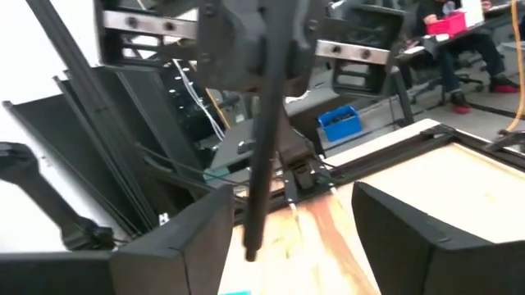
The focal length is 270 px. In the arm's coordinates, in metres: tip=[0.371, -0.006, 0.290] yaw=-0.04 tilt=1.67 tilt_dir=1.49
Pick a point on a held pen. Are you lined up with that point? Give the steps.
Held pen: at (264, 139)
Going straight down, the gripper lands at: (292, 193)
Offset right in the picture ≈ -0.001 m
Offset up in the picture ≈ -0.003 m
Picture right, in the arm's axes = (cos(yaw), sin(yaw)) = (cos(-0.04), sin(-0.04)) = (0.999, -0.040)
Picture up, in the arm's axes = (-sin(yaw), cos(yaw)) = (0.040, 0.999)
Move = offset right × picture right + offset up × picture up = -0.001 × (0.999, -0.040) + (-0.003) × (0.040, 0.999) = (-0.001, -0.003) m
New position = tip + move = (0.371, -0.006) + (-0.001, -0.003) = (0.370, -0.009) m
Length of the move = √((-0.001)² + (-0.003)²) = 0.003 m
Lined up (within 0.02 m)? 0.003 < 0.02, so yes
